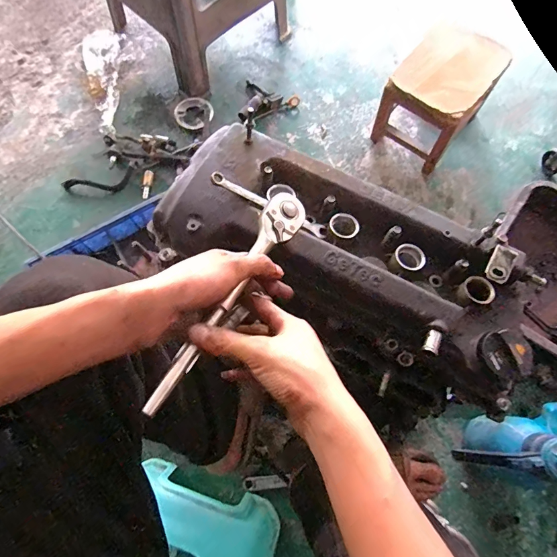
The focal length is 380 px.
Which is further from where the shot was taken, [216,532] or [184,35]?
[184,35]

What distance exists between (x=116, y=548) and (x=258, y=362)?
29.2 cm

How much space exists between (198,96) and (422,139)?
0.76m

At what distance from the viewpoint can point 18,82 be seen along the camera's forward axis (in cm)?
129.6

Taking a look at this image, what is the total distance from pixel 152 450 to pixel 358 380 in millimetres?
682

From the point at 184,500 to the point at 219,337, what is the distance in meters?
0.66

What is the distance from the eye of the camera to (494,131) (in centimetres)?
126.2

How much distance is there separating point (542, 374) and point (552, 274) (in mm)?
283

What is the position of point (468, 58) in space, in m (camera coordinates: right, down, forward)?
(0.525, -0.611, 1.041)

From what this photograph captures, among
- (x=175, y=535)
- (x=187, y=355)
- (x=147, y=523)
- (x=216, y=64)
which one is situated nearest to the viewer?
(x=187, y=355)

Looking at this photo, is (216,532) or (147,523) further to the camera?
(216,532)

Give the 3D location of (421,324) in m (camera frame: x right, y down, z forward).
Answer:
(0.163, 0.053, 0.429)

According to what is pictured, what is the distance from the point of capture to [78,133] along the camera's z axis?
122.1cm

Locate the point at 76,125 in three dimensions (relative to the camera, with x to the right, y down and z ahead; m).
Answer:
(-0.665, -0.502, 1.235)

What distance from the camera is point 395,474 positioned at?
0.748 ft

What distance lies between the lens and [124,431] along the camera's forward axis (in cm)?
43.9

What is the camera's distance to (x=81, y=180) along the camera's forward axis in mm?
1161

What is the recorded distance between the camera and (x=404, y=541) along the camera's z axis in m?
0.21

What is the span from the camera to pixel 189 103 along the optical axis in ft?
4.09

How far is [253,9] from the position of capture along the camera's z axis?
46.74 inches

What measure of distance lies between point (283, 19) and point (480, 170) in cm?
84.0

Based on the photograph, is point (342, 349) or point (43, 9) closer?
point (342, 349)

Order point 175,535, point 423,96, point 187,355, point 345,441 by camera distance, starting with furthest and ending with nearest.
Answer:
point 423,96 > point 175,535 > point 187,355 > point 345,441
